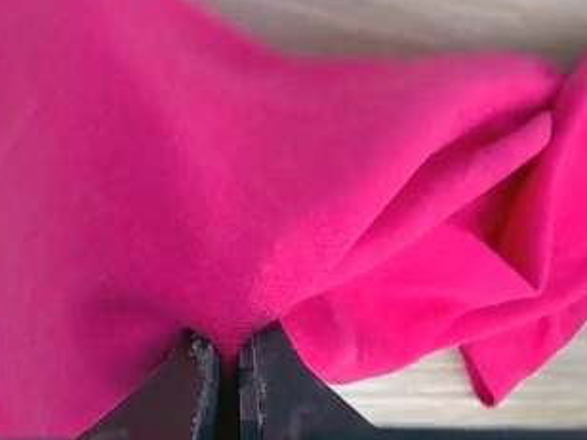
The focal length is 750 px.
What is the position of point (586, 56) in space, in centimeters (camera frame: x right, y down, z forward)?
(17.8, -10.0, 46.5)

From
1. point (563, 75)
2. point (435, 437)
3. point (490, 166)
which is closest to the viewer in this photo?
point (435, 437)

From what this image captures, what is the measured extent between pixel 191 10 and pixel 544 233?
0.745 feet

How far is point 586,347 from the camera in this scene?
52.7 centimetres

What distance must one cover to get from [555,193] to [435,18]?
11.8cm

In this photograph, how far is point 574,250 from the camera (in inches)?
17.56

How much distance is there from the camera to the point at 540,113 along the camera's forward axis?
16.65 inches

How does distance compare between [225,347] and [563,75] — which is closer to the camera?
[225,347]

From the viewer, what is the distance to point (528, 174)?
1.399 feet

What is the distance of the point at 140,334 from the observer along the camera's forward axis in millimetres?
157

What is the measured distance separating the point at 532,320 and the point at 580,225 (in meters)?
0.065

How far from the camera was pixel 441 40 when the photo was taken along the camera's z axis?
424 mm

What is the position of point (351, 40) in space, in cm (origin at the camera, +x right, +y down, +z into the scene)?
(3.1, -9.5, 40.3)

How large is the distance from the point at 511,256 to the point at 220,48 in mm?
208

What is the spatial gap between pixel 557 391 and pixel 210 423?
0.484 meters

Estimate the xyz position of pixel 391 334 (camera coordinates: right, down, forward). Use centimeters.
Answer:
(5.5, 6.5, 42.6)

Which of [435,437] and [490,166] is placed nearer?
[435,437]

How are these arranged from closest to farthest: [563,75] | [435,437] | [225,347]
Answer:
[435,437]
[225,347]
[563,75]

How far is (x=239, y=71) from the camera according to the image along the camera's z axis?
0.345m

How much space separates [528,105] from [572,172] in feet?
0.154

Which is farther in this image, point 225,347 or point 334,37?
point 334,37

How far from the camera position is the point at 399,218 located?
0.357 m

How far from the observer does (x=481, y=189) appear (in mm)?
386
